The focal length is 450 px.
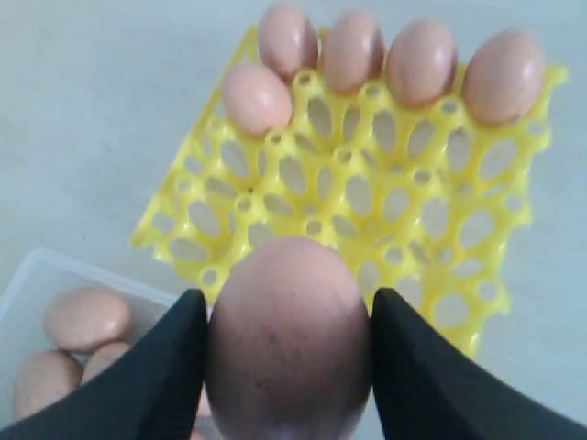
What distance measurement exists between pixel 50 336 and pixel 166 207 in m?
0.11

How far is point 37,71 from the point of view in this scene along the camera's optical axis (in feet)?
1.57

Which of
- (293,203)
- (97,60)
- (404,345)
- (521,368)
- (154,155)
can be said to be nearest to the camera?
(404,345)

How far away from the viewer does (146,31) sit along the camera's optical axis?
18.27 inches

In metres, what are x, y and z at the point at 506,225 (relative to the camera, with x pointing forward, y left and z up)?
(0.264, -0.125, -0.014)

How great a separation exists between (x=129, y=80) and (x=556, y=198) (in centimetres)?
37.5

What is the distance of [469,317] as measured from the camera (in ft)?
0.81

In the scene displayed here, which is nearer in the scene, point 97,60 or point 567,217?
point 567,217

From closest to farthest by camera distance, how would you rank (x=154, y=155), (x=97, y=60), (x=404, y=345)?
(x=404, y=345), (x=154, y=155), (x=97, y=60)

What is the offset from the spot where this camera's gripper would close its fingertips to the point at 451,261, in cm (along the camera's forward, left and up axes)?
(14.8, -9.5, -0.4)

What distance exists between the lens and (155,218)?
0.34 metres

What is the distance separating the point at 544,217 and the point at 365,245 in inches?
4.55

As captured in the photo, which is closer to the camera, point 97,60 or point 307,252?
point 307,252

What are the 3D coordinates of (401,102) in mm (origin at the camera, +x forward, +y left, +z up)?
(297, -72, 65)

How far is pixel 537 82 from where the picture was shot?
0.851 ft

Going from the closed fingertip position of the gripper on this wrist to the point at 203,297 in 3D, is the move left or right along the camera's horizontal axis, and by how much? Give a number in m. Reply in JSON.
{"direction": "left", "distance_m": 0.022}

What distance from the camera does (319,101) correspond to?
1.063ft

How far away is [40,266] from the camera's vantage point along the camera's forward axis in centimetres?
36.5

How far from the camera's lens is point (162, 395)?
79 mm

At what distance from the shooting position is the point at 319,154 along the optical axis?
1.006 feet

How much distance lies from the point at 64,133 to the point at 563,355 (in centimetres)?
43.0

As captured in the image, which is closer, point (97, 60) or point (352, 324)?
point (352, 324)

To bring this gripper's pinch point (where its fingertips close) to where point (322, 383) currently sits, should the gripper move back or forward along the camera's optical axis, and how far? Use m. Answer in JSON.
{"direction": "back", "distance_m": 0.025}

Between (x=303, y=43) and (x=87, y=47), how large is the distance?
0.28m

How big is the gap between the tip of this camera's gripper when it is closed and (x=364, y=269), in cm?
15.3

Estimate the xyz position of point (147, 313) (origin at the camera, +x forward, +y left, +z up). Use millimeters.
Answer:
(316, 101, -79)

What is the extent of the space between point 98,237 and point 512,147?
314mm
